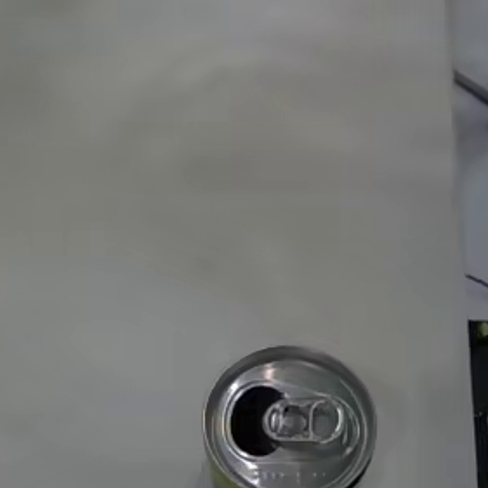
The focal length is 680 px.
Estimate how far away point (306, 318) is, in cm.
34.8
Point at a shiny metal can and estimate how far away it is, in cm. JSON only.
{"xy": [285, 454], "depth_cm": 20.3}
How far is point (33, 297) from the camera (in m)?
0.370
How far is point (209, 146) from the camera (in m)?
0.419
